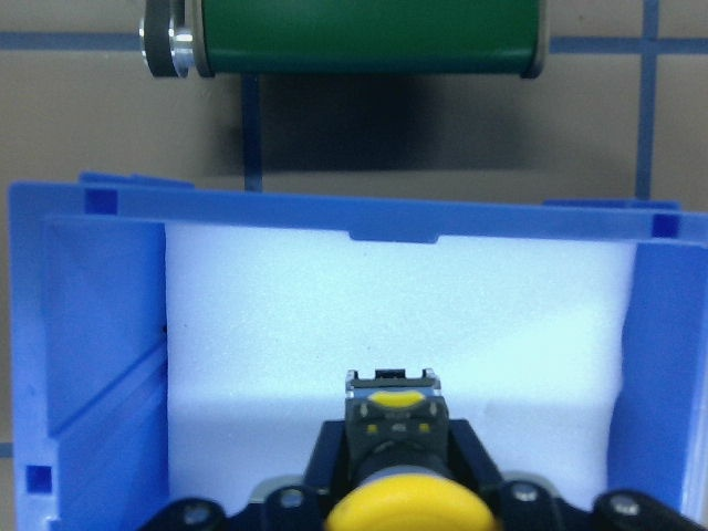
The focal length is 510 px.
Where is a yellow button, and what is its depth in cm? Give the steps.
Pixel: (406, 514)
Opposite edges: (342, 501), (482, 501)
Size in pixels = 482 - 342 = 140 px
Physical size ≈ 3.0 cm
Depth = focal length * physical size / size in pixels = 510 * 3.0 / 140 = 10.9 cm
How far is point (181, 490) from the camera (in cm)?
28.8
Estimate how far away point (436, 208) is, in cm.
17.0
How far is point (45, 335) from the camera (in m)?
0.173
